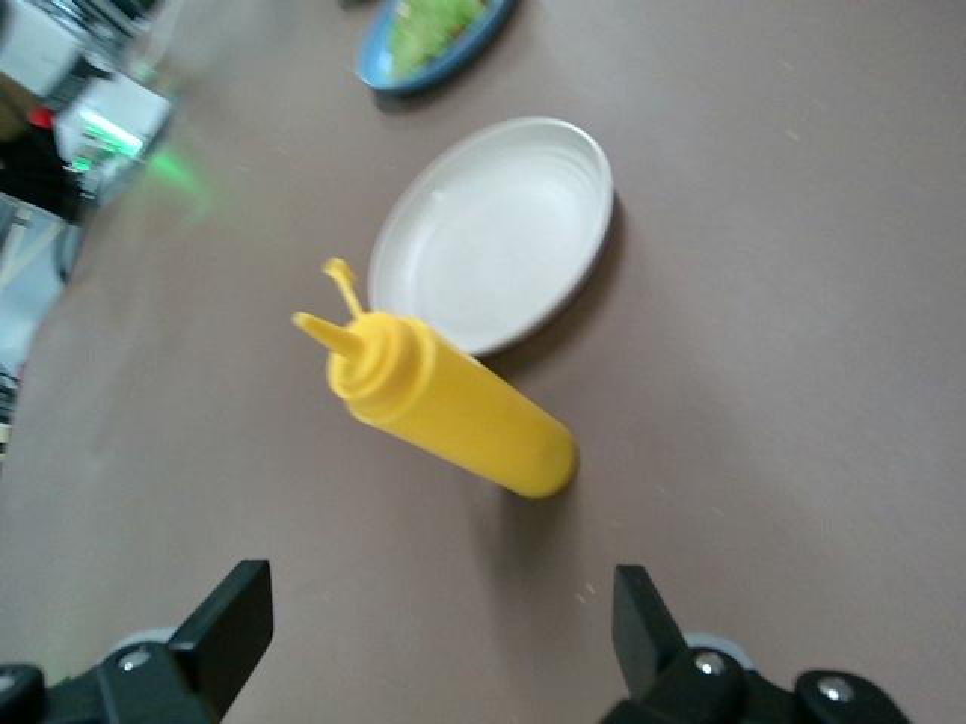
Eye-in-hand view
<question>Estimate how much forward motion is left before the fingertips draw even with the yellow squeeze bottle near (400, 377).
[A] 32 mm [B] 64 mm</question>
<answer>B</answer>
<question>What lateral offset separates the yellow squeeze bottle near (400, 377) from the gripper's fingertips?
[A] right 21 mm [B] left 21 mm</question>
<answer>B</answer>
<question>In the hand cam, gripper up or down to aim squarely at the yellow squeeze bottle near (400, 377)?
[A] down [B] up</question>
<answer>B</answer>
